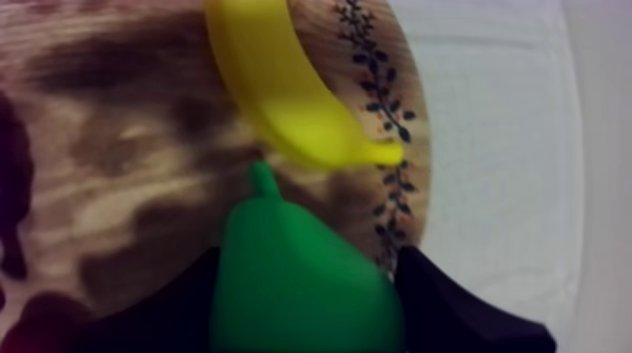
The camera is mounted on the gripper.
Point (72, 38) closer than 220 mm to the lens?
yes
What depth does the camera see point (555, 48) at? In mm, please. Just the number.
239
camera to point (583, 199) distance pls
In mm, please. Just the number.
276
